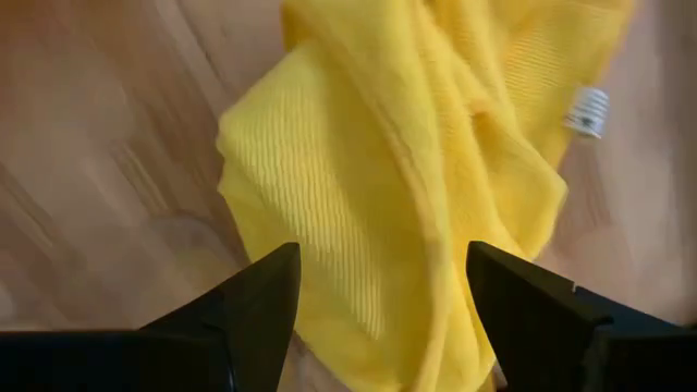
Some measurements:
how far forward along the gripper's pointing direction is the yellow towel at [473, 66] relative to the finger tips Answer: 0.06 meters
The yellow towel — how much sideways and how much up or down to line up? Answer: 0.04 meters to the right and 0.06 meters up
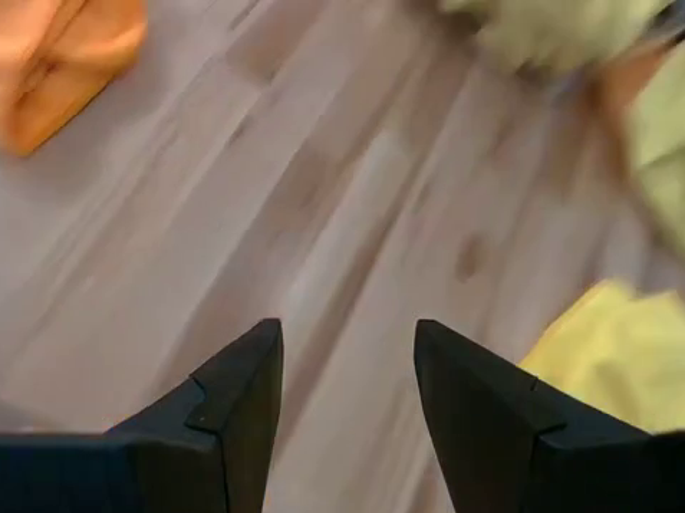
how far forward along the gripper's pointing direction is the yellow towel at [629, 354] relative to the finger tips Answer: 0.18 meters
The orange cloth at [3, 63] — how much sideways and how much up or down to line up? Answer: 0.17 meters to the left and 0.07 meters up
